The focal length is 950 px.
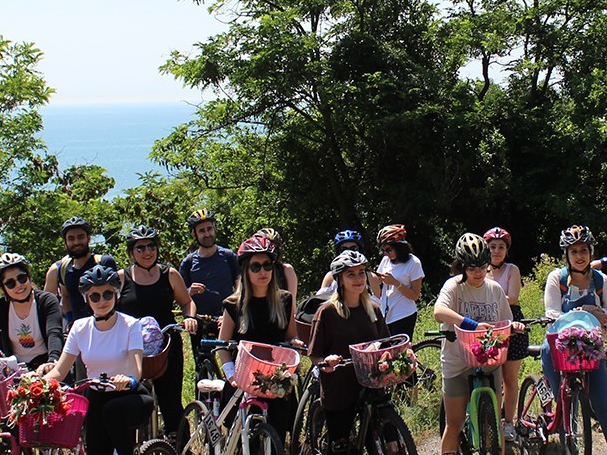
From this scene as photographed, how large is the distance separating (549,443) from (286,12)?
23479 millimetres

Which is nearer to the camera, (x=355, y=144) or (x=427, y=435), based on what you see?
(x=427, y=435)

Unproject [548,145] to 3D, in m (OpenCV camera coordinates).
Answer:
(7.41, -2.48, 28.44)

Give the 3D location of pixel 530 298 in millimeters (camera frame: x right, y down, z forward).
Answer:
(4027, 1256, 16715)

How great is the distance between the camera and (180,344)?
772 centimetres

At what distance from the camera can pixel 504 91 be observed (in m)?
30.8

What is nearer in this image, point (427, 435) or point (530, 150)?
point (427, 435)

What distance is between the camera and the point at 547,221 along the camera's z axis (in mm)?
30289

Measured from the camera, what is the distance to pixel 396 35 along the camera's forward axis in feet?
105

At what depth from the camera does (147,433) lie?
7.69 metres

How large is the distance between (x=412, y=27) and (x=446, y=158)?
17.6 ft

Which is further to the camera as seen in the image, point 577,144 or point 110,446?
point 577,144

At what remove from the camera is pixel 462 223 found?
30704 mm

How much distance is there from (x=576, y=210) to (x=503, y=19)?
7.97 metres

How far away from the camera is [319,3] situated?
30933 mm

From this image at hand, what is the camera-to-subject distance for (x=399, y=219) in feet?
102

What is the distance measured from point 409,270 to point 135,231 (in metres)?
2.72

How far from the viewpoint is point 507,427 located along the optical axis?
775 cm

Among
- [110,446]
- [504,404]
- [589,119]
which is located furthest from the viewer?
[589,119]

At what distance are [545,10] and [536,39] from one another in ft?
3.17

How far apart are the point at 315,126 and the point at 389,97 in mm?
3360

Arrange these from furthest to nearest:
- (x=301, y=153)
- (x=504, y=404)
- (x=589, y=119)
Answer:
(x=301, y=153) > (x=589, y=119) > (x=504, y=404)

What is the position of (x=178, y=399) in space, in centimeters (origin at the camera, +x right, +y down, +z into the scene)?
(-102, 141, 781)
